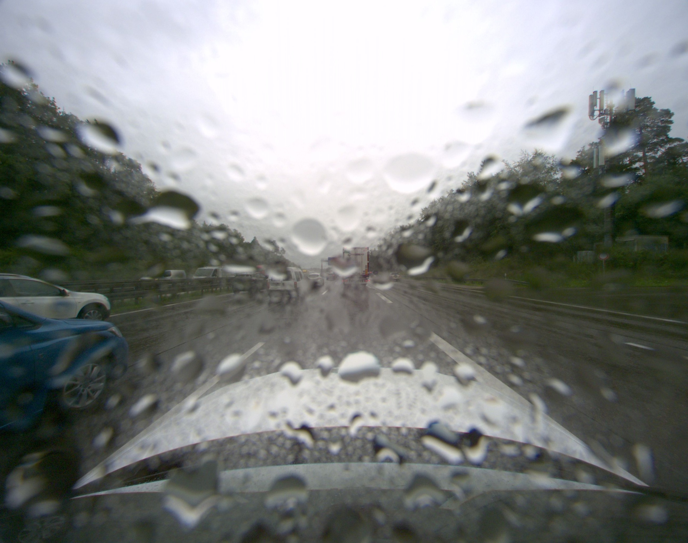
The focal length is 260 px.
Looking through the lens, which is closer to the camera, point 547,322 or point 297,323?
point 547,322

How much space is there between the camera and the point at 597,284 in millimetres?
19794

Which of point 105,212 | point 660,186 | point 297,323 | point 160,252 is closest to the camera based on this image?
point 297,323

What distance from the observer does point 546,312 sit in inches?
355

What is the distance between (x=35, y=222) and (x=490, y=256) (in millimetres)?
66837

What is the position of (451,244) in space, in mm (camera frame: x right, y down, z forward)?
(21817, -5416, 54688)

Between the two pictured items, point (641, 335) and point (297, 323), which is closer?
point (641, 335)

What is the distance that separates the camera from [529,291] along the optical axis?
23487 mm

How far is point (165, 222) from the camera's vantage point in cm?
6843

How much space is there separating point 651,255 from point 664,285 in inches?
215

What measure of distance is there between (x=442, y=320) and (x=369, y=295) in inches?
696

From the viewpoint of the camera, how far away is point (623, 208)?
30413mm

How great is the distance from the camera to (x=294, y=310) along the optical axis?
14.6m

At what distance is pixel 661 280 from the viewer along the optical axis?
1973cm

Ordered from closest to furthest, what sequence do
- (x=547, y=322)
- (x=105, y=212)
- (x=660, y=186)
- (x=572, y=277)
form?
(x=547, y=322) → (x=572, y=277) → (x=660, y=186) → (x=105, y=212)

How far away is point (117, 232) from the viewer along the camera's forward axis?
54171mm

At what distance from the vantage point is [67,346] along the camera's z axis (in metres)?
2.69

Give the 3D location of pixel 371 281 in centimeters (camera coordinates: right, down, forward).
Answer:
(222, 110, 2550)

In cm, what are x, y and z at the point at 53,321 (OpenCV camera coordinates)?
(-306, 52, 266)

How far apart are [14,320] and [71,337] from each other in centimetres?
56

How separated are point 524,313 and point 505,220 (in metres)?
31.2

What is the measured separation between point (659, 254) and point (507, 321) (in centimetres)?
2531

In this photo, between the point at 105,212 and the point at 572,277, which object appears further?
the point at 105,212
